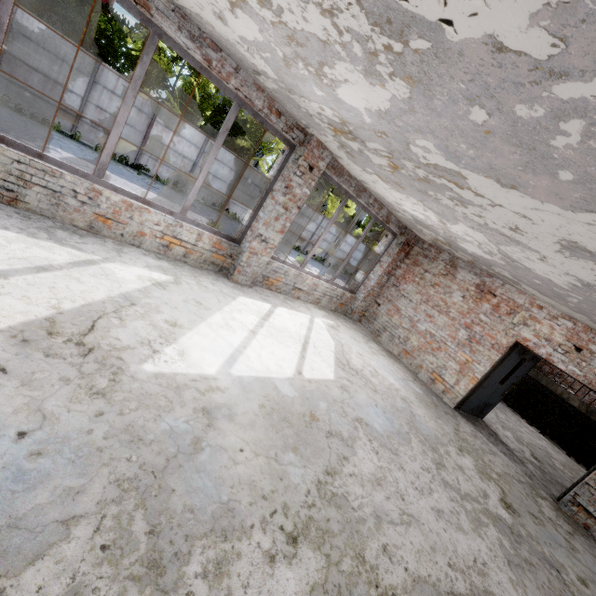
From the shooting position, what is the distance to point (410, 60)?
2.00 meters

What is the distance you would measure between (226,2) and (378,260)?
23.5 feet

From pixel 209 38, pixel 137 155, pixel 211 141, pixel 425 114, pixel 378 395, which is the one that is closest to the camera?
pixel 425 114

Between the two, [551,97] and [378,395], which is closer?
[551,97]

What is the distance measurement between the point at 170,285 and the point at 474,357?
7096 millimetres

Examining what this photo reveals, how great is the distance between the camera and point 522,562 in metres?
3.60

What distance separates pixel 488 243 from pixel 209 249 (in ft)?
16.2

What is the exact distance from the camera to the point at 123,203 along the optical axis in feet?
14.9

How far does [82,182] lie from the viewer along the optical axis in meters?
4.13

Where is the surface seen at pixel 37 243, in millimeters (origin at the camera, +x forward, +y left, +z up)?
(3537, 3089, 647)

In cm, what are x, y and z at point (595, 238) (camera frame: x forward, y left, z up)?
(267, -267, 53)

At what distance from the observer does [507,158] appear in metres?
2.36

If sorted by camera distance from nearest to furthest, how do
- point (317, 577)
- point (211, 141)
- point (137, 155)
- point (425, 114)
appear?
point (317, 577)
point (425, 114)
point (137, 155)
point (211, 141)

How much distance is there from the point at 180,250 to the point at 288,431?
380 cm

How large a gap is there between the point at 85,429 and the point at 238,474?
1.17 m

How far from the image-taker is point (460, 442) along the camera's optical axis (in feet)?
18.9

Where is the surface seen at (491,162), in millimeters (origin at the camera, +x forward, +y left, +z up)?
(2559, -1659, 1163)

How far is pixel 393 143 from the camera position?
3.51m

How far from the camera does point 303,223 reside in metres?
25.4

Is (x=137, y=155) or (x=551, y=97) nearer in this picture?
(x=551, y=97)

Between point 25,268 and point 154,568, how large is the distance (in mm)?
3040

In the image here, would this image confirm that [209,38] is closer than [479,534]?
No

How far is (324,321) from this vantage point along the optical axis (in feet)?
24.8
